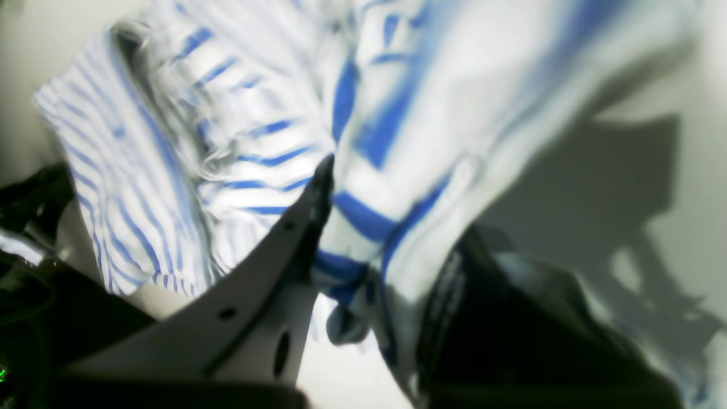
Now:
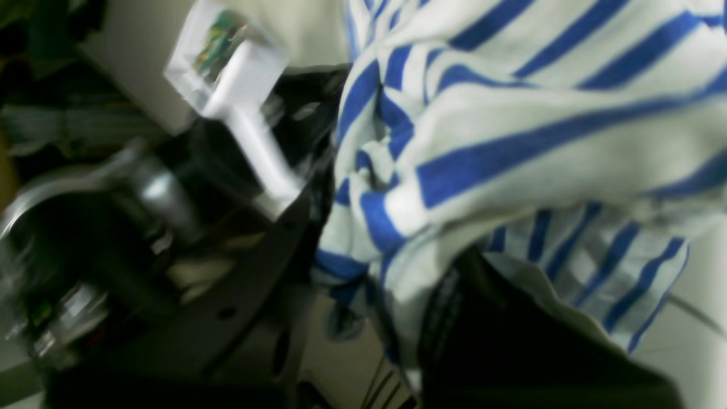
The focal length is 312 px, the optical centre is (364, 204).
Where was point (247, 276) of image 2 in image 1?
on the gripper
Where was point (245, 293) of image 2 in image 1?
on the gripper
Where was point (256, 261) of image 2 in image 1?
on the gripper
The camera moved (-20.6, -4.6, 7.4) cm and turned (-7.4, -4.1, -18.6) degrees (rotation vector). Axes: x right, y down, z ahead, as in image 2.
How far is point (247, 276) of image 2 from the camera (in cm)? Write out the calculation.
Same point in image 1: it moves with the camera, so can't triangulate
Depth by eye ≈ 6.7 cm
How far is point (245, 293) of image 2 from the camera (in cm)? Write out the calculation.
Same point in image 1: it moves with the camera, so can't triangulate
Depth by eye ≈ 6.2 cm
